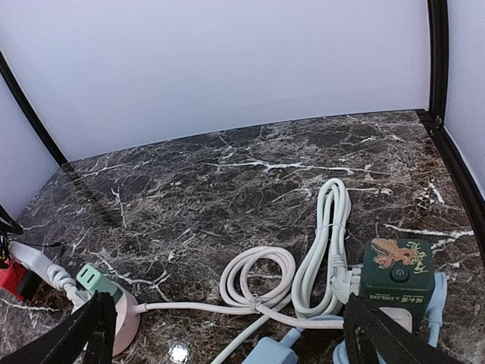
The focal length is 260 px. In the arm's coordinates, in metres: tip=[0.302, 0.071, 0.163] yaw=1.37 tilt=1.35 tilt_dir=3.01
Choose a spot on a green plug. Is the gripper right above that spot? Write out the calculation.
Green plug: pixel (89, 277)
Going straight down, the gripper lands: below the picture
Offset right in the picture ≈ -0.201 m
Offset up in the picture ≈ 0.089 m
Picture right, in the arm's axes = (cos(yaw), sin(yaw)) = (cos(1.37), sin(1.37)) = (0.199, 0.980)
Picture up, in the arm's axes = (-sin(yaw), cos(yaw)) = (-0.980, 0.199)
Move = offset right × picture right + offset up × picture up = -0.201 × (0.199, 0.980) + 0.089 × (-0.980, 0.199) = (-0.127, -0.179) m
New position = tip + move = (0.302, 0.071) + (-0.127, -0.179) = (0.175, -0.108) m
Distance to move = √((-0.127)² + (-0.179)²) = 0.219 m
Lined up (within 0.02 m)? 0.219 ≥ 0.02, so no
